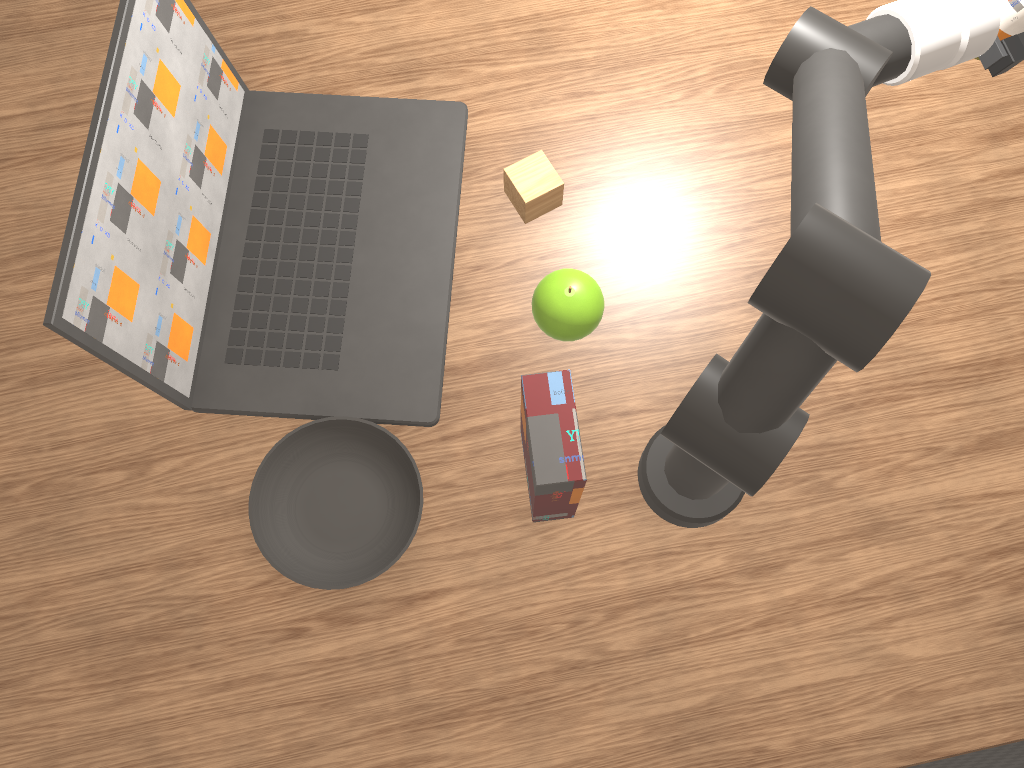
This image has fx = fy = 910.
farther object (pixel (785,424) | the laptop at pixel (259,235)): The laptop at pixel (259,235)
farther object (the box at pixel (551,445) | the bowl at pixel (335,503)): The bowl
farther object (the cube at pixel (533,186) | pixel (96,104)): The cube at pixel (533,186)
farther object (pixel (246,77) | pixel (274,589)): Pixel (246,77)
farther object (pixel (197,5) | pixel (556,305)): Pixel (197,5)
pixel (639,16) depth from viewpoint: 40.3 inches
